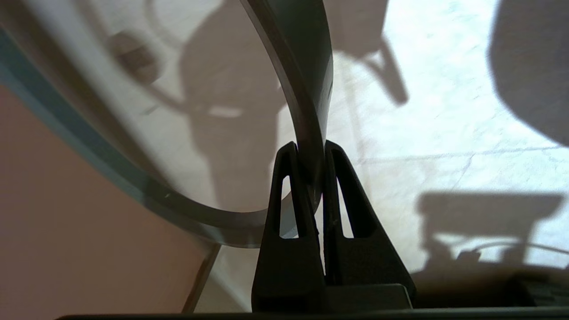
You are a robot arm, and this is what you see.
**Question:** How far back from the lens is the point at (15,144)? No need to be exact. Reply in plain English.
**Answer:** Close to 29 centimetres.

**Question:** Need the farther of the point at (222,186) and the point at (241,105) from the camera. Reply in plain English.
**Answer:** The point at (222,186) is the farther one.

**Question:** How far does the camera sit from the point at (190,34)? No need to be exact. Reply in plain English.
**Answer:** I'd say 29 centimetres.

